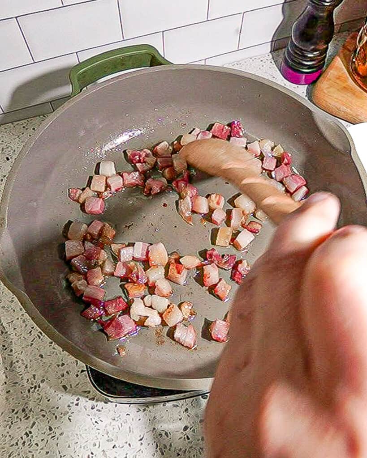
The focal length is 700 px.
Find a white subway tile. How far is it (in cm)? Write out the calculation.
Position in the image: (139, 40)
Opposite edges: (77, 54), (161, 38)
Size in pixels = √((161 - 77)² + (54 - 38)²) = 86 px
True size ≈ 14.5 cm
Depth = focal length × true size / size in pixels = 700 × 14.5 / 86 = 118.0 cm
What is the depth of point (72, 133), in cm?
115.5
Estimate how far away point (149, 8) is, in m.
1.13
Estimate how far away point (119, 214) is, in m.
1.17
